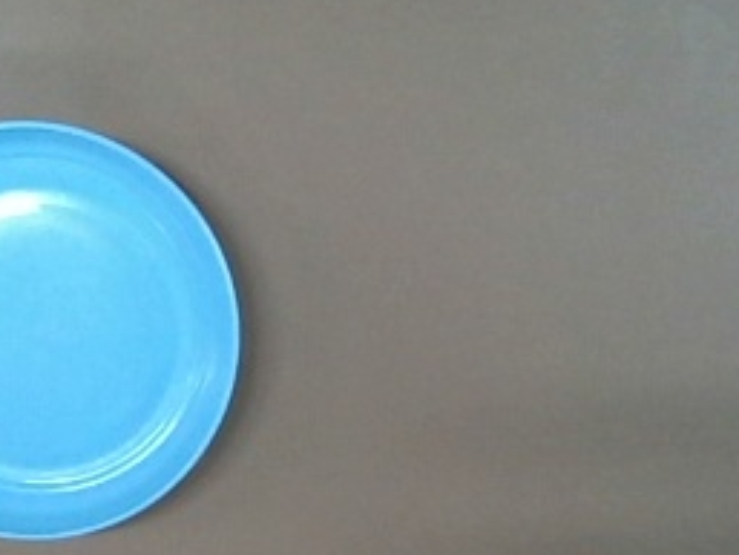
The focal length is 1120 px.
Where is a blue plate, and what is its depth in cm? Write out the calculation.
Position in the image: (27, 297)
Endpoints: (28, 122), (28, 539)
Size in the image = 539 - 122 = 417 px
Real size ≈ 19.9 cm
Distance from the camera = focal length · real size / size in the image = 1120 · 19.9 / 417 = 53.4 cm
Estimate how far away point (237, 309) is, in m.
0.520
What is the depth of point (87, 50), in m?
0.523
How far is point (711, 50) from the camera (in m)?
0.514
